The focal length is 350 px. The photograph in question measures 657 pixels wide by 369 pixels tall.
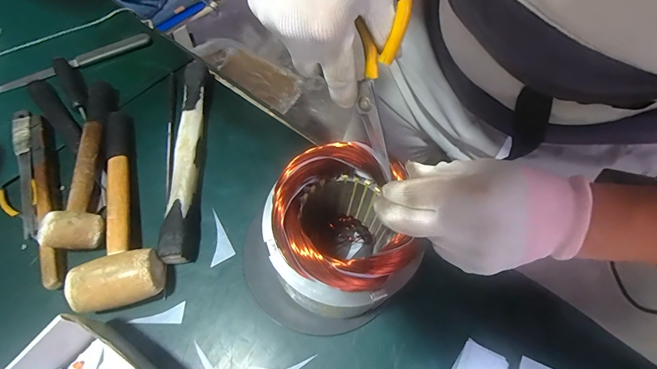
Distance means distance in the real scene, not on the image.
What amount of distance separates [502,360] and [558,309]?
9.7 cm

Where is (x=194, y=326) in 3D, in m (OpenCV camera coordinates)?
(-0.159, 0.168, 0.414)

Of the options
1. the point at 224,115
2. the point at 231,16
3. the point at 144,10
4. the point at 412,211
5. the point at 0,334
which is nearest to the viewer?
the point at 412,211

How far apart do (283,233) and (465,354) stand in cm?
27.3

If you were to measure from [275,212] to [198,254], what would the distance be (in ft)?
0.699

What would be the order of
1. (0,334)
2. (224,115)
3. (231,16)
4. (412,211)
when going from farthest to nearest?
(231,16)
(224,115)
(0,334)
(412,211)

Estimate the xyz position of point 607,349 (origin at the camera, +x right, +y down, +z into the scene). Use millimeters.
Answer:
(323, 191, 404)

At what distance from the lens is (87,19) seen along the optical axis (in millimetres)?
650

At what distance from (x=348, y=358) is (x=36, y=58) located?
709 millimetres

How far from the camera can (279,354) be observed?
0.403 m

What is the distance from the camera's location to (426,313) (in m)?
0.423

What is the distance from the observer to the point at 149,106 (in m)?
0.559

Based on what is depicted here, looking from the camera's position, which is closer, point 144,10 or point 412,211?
point 412,211

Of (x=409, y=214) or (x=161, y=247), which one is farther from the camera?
(x=161, y=247)

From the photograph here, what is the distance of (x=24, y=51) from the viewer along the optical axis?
0.615 metres

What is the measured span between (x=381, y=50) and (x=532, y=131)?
0.623ft

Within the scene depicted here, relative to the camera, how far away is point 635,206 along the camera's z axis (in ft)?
0.786

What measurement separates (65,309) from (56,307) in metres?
0.011

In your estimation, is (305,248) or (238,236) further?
(238,236)

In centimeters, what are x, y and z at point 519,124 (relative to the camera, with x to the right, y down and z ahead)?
(19.1, -6.0, 34.9)

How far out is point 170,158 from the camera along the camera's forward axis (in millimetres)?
494

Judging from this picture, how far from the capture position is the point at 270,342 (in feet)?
1.340

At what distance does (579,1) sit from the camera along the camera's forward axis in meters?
0.188
